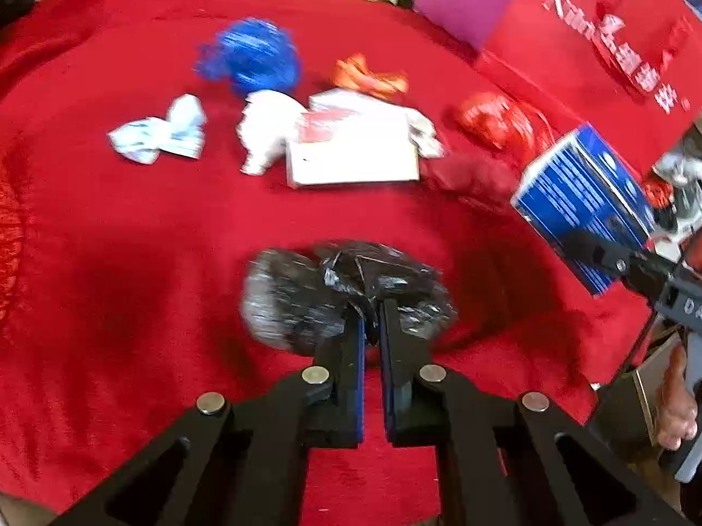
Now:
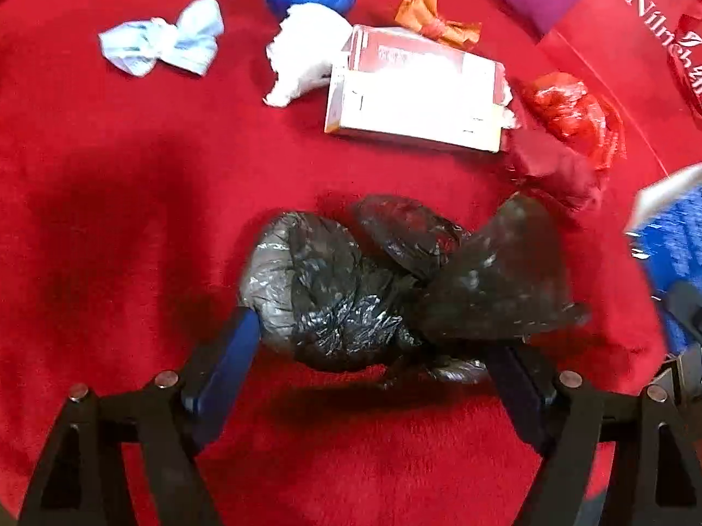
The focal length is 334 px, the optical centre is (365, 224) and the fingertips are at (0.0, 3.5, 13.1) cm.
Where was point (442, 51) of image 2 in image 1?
[364, 115]
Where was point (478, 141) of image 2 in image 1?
[403, 174]
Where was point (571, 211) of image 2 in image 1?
[498, 209]
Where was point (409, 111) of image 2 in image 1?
[344, 164]
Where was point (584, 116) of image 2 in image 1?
[510, 126]
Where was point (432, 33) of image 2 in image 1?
[366, 89]
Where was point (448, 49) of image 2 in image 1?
[376, 104]
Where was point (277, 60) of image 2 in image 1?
[247, 141]
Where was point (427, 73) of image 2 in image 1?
[355, 135]
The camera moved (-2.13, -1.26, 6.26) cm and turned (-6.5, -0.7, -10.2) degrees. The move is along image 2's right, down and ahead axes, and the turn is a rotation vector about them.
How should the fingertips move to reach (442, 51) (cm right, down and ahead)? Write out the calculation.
In image 1: (364, 115)
Lens distortion: too large to triangulate
Depth ≈ 13.9 cm
Right of the camera ≈ 3.6 cm
Down from the camera ≈ -8.1 cm
From the fingertips = (right, down, depth) - fingertips = (3.6, -8.1, 13.9) - (0.0, 3.5, 13.1) = (3.6, -11.6, 0.8) cm
Would closing now pinch that exact spot? no
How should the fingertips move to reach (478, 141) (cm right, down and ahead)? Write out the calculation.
In image 1: (403, 174)
Lens distortion: too large to triangulate
Depth ≈ 15.2 cm
Right of the camera ≈ 5.5 cm
Down from the camera ≈ -4.0 cm
From the fingertips = (right, down, depth) - fingertips = (5.5, -4.0, 15.2) - (0.0, 3.5, 13.1) = (5.5, -7.5, 2.1) cm
Would closing now pinch that exact spot? no
